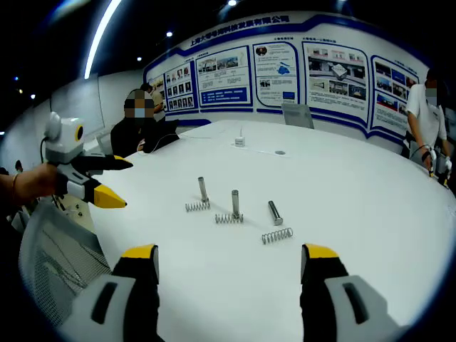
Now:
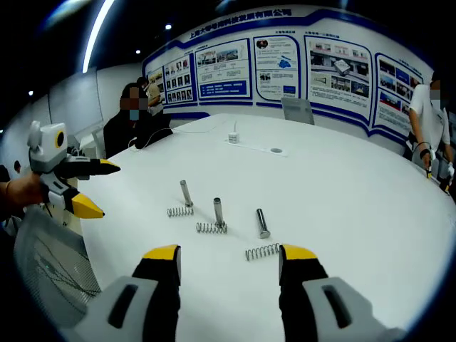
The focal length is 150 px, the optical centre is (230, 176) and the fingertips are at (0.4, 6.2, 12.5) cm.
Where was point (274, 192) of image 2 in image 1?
[282, 187]
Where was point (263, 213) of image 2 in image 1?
[275, 204]
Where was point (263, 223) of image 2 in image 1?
[276, 212]
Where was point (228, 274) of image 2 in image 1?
[247, 257]
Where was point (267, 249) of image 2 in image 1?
[281, 233]
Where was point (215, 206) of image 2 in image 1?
[233, 197]
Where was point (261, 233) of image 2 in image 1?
[275, 220]
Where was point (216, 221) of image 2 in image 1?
[232, 212]
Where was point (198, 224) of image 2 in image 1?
[216, 215]
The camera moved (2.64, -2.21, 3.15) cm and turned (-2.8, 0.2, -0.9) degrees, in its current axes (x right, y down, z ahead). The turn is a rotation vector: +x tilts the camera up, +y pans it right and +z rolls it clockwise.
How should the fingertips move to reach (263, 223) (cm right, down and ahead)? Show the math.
In image 1: (276, 212)
Lens distortion: small
Without the rotation = (276, 212) rotated by (2.8, -0.2, 0.9) degrees = (274, 205)
Disparity in y = 205 − 223 = -18 px
Pixels from centre = 205 − 176 = 29 px
Depth = (focal length × move down − pixels from centre × move ahead) ÷ disparity = (150 × (-2.21) − 29 × 3.15) ÷ (-18) = (-331.5 − 91.35) ÷ (-18) = -422.85 ÷ (-18) = 23.5 cm
Right of the camera ≈ 5.5 cm
Down from the camera ≈ 7.8 cm
Offset = (right, down, depth) − fingertips = (5.5, 7.8, 23.5) − (0.4, 6.2, 12.5) = (5.1, 1.6, 11.0) cm
Would closing now pinch that exact spot? no
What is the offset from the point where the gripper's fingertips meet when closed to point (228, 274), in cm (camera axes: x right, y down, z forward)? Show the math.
In image 1: (247, 257)
Lens distortion: too large to triangulate
Estimated depth ≈ 17.2 cm
Right of the camera ≈ -0.3 cm
Down from the camera ≈ 13.4 cm
Offset = (right, down, depth) − fingertips = (-0.3, 13.4, 17.2) − (0.4, 6.2, 12.5) = (-0.7, 7.2, 4.7) cm
Would closing now pinch that exact spot? no
